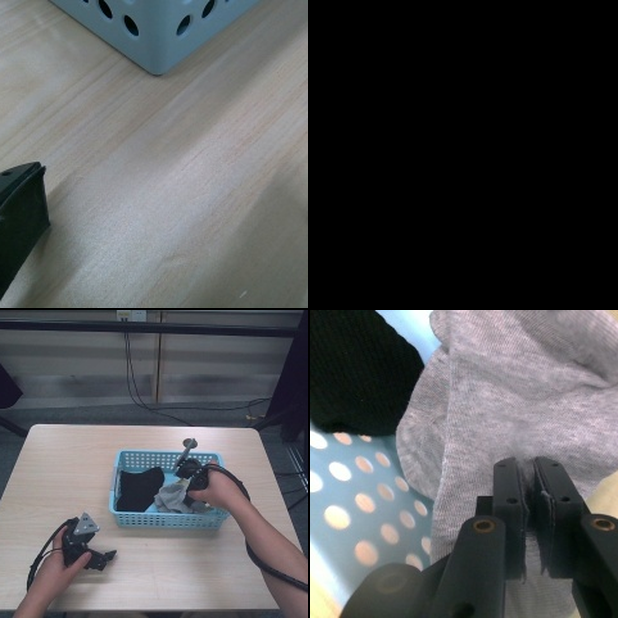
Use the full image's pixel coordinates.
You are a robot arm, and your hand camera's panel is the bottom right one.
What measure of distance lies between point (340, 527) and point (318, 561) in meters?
0.014

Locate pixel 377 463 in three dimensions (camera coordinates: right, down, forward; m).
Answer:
(-0.040, 0.000, 0.137)

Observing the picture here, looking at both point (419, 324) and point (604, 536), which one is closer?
point (604, 536)

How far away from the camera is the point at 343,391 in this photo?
0.127 m

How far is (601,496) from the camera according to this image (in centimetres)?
12.6

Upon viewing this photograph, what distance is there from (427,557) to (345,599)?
0.035 metres

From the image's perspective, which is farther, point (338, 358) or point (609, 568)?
point (338, 358)

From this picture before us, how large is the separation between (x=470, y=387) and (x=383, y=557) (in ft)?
0.224

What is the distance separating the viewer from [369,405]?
0.442ft

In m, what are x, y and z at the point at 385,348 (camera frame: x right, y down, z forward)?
(-0.038, -0.057, 0.145)

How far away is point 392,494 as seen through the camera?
131 millimetres

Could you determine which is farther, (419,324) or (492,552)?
(419,324)

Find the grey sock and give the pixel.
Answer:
(518, 394)

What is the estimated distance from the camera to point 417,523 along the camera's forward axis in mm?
115

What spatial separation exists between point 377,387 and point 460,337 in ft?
0.185

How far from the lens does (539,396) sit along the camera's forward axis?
0.345 ft

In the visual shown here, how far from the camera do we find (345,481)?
11.2 cm

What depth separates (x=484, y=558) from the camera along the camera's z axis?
5.8cm
